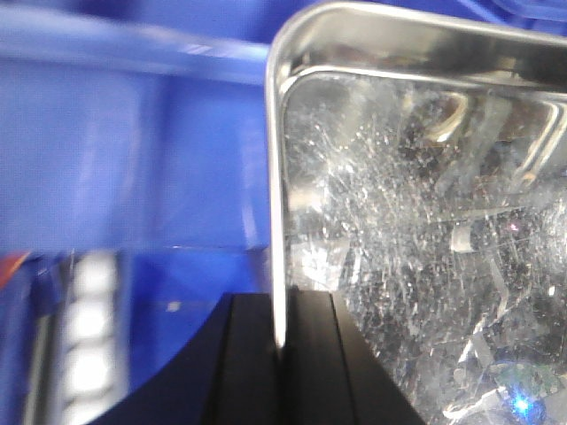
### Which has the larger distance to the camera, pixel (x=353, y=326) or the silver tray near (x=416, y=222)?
the silver tray near (x=416, y=222)

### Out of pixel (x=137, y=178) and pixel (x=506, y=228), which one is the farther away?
pixel (x=137, y=178)

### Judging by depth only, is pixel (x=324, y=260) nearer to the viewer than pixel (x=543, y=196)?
yep

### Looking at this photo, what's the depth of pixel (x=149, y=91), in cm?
roughly 21.4 centimeters

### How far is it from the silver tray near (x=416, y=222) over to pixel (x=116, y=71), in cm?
roughly 14.9 centimeters

